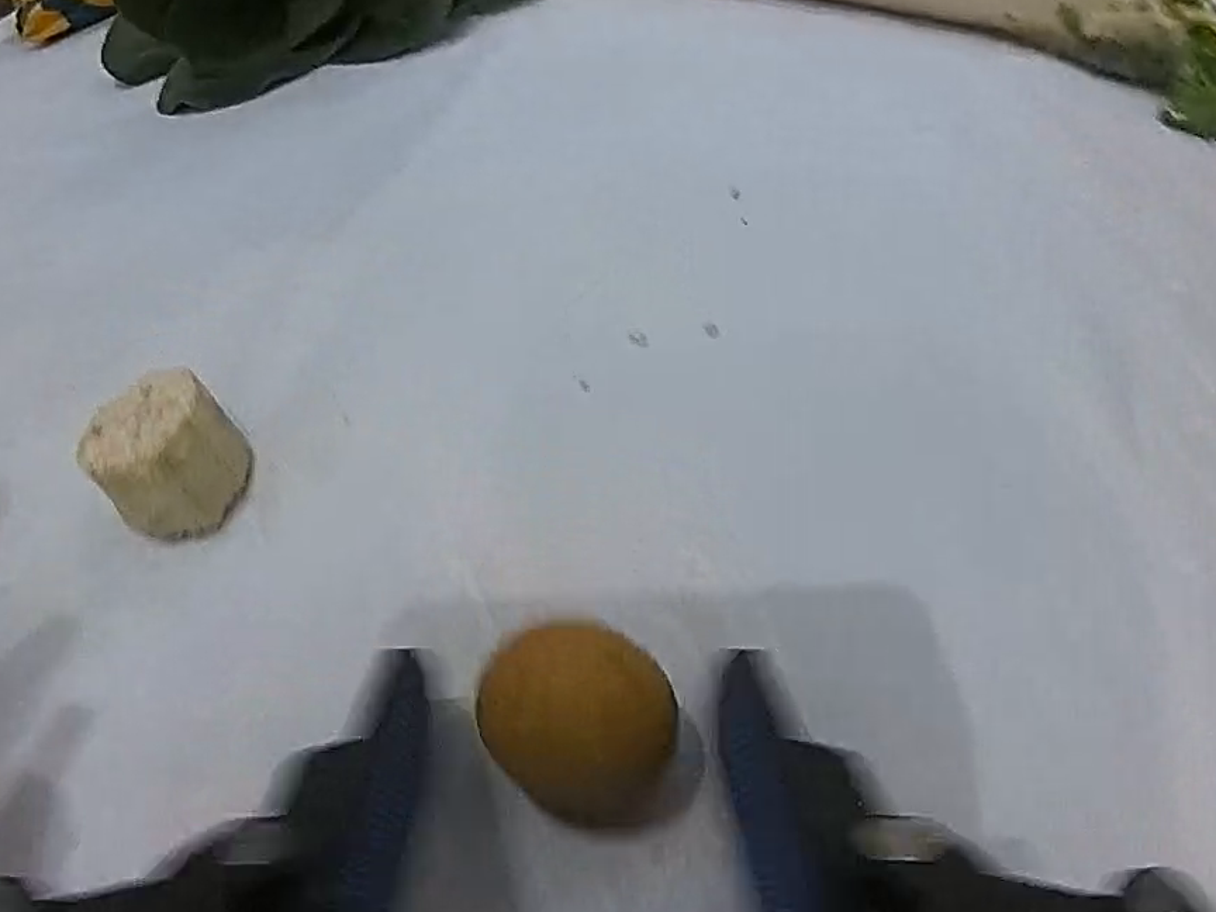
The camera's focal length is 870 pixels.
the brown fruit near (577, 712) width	3 centimetres
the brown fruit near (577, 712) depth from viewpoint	11 centimetres
